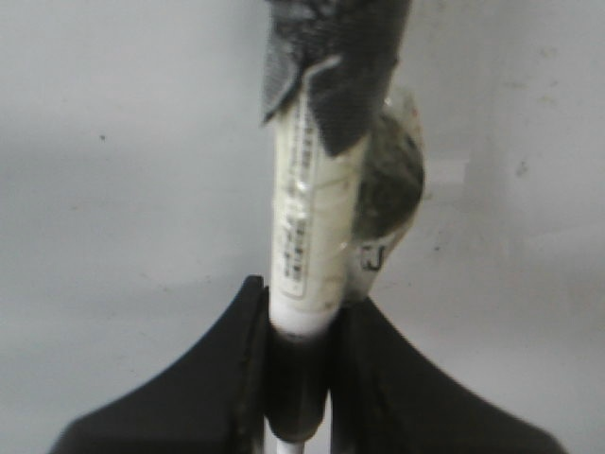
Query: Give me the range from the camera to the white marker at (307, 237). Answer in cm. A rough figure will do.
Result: 8 cm
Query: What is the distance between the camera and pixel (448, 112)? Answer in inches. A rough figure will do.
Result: 4 in
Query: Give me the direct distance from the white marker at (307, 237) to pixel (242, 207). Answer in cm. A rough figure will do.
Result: 4 cm
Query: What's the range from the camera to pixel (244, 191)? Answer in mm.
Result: 122 mm
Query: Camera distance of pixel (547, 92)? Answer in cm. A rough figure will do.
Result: 11 cm
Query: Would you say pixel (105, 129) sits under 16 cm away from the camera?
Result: yes
